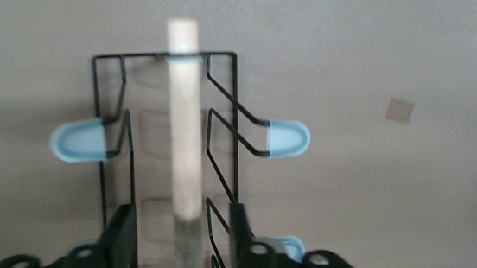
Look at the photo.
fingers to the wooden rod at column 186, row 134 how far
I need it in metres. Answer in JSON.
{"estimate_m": 0.048}

